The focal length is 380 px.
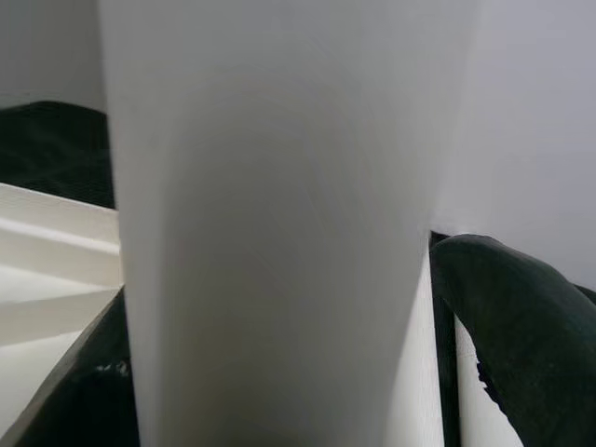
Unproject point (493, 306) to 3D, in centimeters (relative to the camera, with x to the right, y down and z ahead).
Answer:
(3.9, 1.8, 7.5)

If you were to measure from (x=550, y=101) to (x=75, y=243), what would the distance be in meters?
0.400

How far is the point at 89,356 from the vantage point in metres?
0.063

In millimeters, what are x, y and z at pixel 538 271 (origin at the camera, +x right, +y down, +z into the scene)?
(53, 12, 82)

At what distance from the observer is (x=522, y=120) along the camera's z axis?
0.339 metres

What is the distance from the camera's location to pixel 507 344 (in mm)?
70

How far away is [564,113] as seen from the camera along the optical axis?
1.067 ft

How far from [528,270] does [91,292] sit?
232mm

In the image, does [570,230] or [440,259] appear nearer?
[440,259]

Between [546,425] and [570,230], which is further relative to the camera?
[570,230]

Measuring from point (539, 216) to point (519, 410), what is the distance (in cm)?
35.7

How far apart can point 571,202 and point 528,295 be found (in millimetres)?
354

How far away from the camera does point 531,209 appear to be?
0.364 metres

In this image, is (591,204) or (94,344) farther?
(591,204)

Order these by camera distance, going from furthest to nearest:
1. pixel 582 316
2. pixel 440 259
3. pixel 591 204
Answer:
pixel 591 204
pixel 440 259
pixel 582 316

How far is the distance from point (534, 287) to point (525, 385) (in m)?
0.018

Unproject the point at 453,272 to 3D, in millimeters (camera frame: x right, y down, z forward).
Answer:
(36, 13, 87)

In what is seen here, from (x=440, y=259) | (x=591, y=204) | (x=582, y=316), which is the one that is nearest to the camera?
(x=582, y=316)

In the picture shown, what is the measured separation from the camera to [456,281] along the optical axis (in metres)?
0.086

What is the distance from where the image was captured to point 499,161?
14.07 inches

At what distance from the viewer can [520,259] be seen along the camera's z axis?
8.7 cm

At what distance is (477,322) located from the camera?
79 mm
